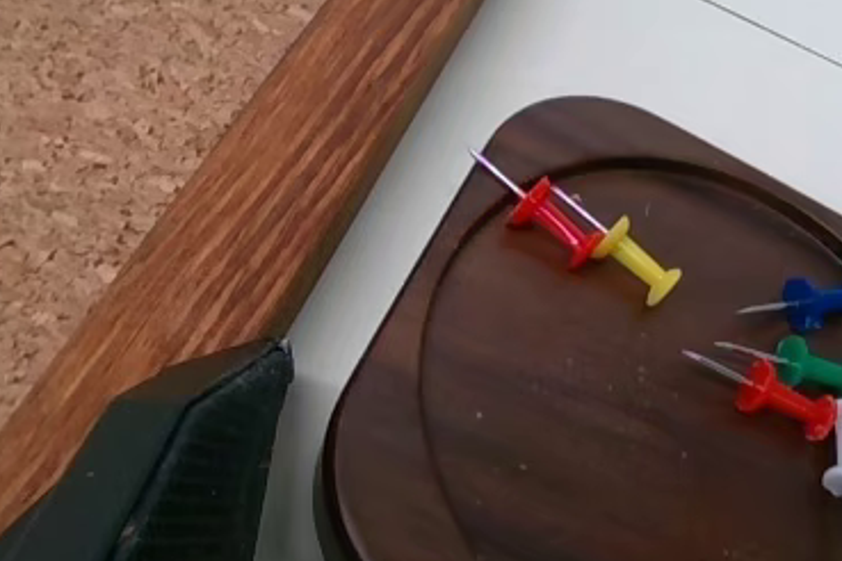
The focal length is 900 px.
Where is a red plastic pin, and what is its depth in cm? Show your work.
Pixel: (765, 393)
Edge pixels: (682, 354), (833, 419)
Apparent span = √((833 − 682)² + (419 − 354)²) = 164 px
True span ≈ 2.3 cm
Depth = focal length × true span ÷ apparent span = 900 × 2.3 ÷ 164 = 12.6 cm
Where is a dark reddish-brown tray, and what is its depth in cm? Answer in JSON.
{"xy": [555, 514], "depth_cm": 11.1}
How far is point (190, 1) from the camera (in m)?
0.13
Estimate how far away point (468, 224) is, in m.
0.13
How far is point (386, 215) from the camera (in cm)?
13.7
